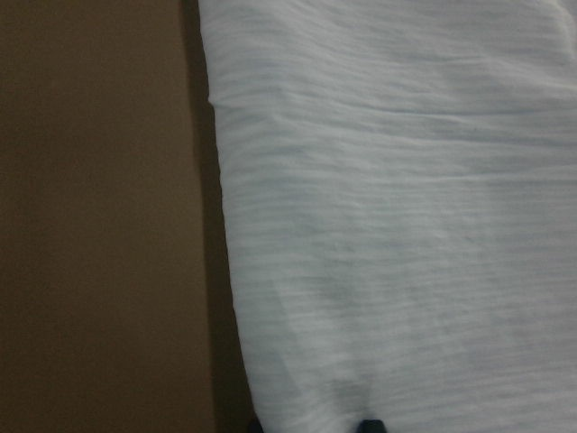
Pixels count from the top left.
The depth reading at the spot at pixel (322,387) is 14.1 cm.
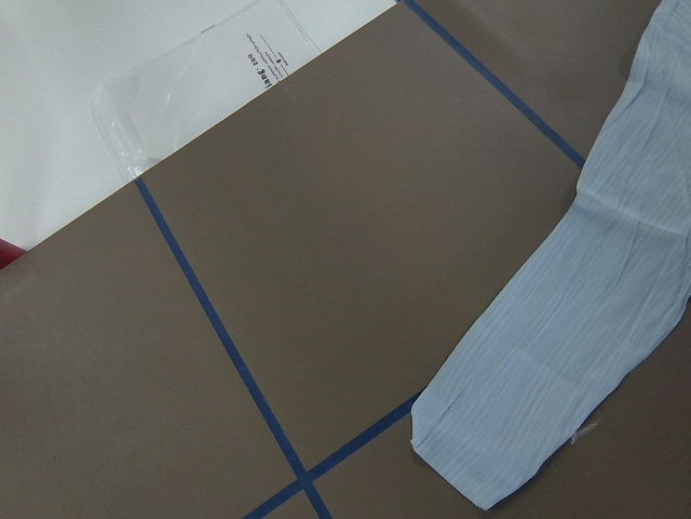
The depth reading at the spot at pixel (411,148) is 55.4 cm.
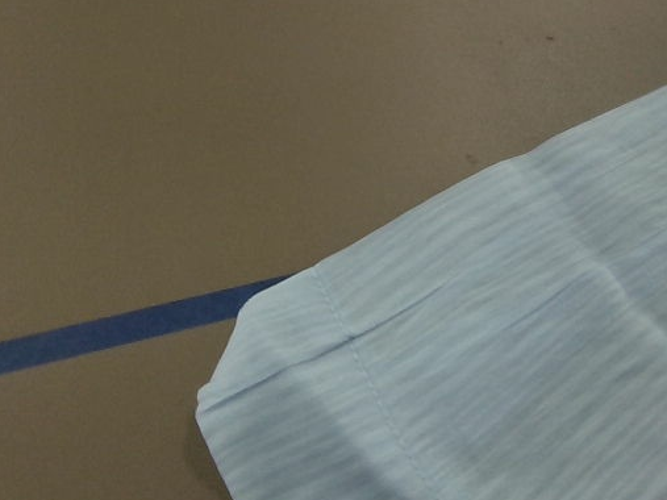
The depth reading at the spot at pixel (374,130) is 21.9 cm.
